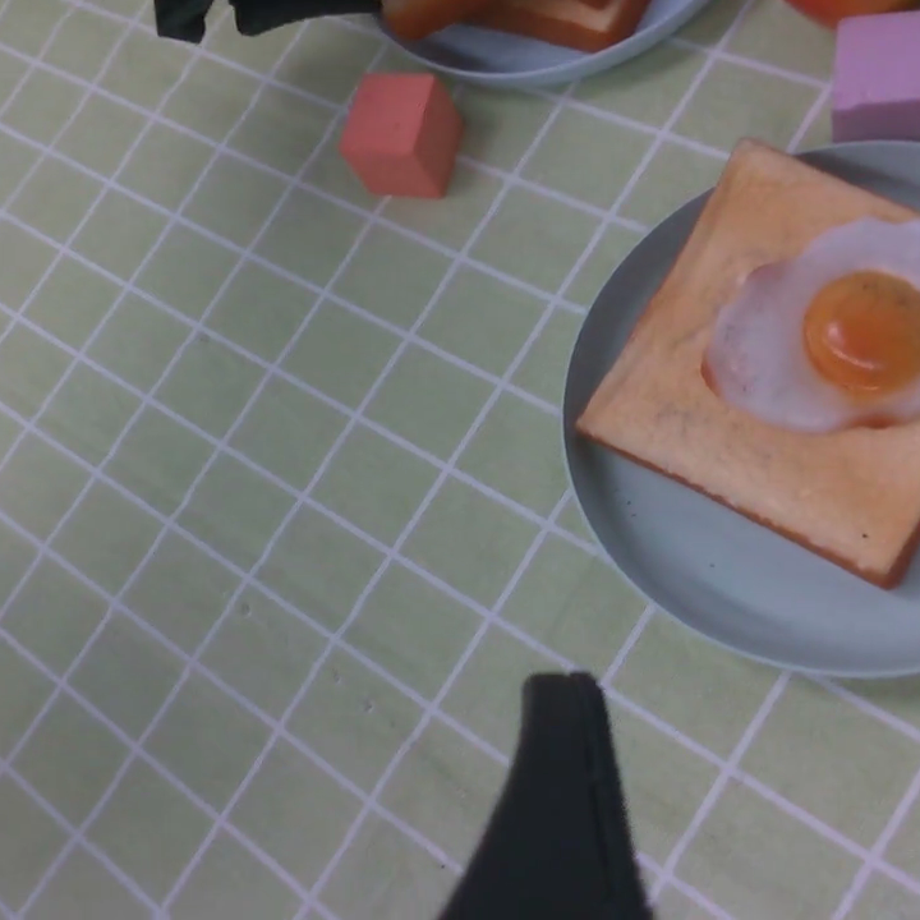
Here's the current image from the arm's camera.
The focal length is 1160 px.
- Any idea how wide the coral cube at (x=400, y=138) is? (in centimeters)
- 4.8 cm.
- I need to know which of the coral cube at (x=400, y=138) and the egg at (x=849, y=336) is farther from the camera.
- The coral cube.
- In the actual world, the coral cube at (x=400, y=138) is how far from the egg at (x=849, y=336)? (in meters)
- 0.198 m.
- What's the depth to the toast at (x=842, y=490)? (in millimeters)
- 366 mm.
